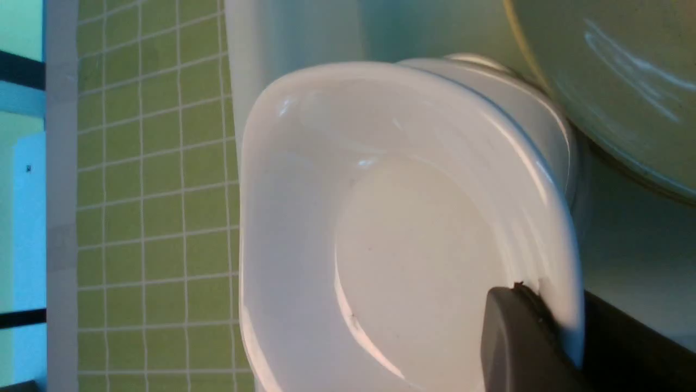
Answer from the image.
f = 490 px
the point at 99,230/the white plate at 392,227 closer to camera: white plate at 392,227
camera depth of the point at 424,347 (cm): 16.1
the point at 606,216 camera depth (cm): 32.2
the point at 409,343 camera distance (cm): 16.5
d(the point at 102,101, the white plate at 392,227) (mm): 460
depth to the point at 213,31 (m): 0.472
